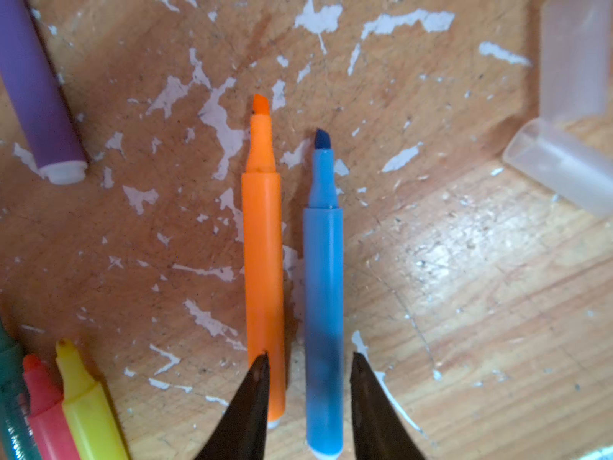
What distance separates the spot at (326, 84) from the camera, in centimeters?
9.7 cm
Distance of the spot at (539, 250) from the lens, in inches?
3.9 in
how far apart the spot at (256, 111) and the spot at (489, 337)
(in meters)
0.125 m
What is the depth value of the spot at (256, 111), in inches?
3.9 in
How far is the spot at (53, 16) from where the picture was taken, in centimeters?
10.6 cm
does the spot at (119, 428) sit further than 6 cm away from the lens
yes
